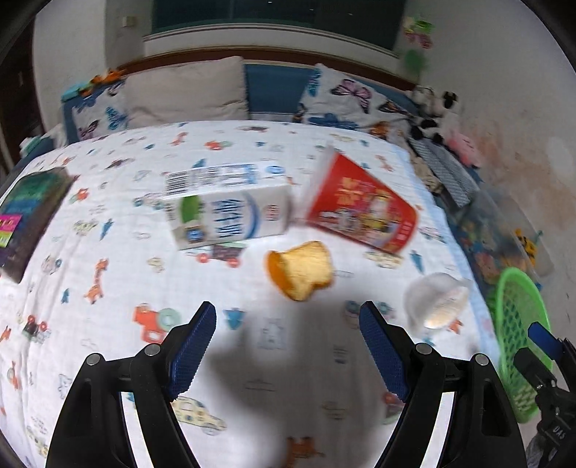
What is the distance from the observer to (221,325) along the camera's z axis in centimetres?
16.1

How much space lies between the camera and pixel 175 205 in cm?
16.1

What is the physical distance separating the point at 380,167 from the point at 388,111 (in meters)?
0.842

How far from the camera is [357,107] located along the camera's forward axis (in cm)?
91.6

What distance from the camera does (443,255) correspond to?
244 millimetres

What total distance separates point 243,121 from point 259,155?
14.6cm

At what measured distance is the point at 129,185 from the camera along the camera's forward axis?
254 mm

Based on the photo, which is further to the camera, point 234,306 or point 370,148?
point 370,148

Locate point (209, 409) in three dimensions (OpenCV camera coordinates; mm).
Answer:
(-56, 123, 116)

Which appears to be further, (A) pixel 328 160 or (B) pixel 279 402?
(A) pixel 328 160

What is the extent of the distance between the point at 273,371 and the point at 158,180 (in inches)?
10.61

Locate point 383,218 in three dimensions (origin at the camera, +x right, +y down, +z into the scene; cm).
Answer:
(8.7, -1.4, 19.4)

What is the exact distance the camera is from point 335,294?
193 millimetres

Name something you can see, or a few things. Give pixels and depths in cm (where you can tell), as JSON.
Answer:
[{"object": "cartoon-print tablecloth", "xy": [103, 260], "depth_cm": 17.8}, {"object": "white milk carton", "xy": [228, 212], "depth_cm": 18.7}, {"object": "orange peel", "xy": [299, 271], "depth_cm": 18.4}, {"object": "clear plastic cup", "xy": [435, 300]}, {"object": "red noodle cup", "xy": [360, 212], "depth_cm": 19.3}, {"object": "dark book", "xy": [26, 212]}]

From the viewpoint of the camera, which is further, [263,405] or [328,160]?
[328,160]

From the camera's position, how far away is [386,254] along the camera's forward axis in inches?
9.14

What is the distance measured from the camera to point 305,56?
41.32 inches

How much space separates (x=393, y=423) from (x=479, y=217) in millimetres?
829
